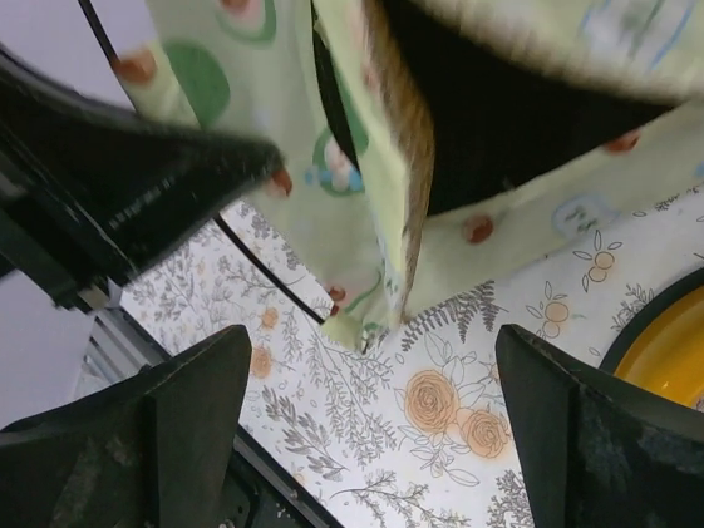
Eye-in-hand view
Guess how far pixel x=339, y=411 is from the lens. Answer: Depth: 35.8 cm.
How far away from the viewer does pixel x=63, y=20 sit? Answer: I'd say 55.5 cm.
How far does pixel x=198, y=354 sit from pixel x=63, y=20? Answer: roughly 59.6 cm
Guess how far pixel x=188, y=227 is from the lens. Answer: That's 21.6 cm.
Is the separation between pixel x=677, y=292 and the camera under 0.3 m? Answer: Yes
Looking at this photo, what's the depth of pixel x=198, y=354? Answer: Around 11.6 cm.
